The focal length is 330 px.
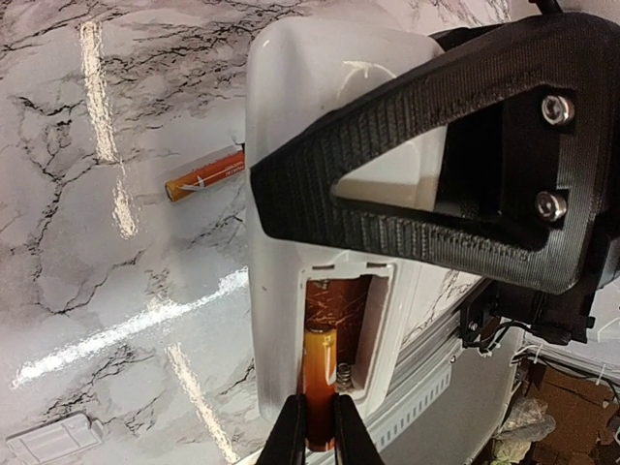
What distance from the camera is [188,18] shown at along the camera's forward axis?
13.2cm

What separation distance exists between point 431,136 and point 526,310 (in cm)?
38.4

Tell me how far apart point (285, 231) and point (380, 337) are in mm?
48

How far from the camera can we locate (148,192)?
139 mm

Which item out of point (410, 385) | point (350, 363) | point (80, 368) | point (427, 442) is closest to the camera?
point (350, 363)

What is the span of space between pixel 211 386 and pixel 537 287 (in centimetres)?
17.4

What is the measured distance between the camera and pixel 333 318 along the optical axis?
94 millimetres

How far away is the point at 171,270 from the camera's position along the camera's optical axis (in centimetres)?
15.2

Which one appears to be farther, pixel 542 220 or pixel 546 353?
pixel 546 353

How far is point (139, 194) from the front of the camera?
136 millimetres

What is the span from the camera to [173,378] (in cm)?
15.9

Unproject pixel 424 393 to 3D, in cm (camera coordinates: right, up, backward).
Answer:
(12.5, -17.8, -33.5)

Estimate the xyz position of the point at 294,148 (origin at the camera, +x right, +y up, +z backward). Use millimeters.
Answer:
(-4, 16, -57)

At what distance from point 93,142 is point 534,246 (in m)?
0.17

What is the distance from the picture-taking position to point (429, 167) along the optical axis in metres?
0.07

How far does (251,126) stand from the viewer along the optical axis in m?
0.07

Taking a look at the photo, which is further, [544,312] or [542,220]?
[544,312]

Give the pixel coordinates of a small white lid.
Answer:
(49, 441)
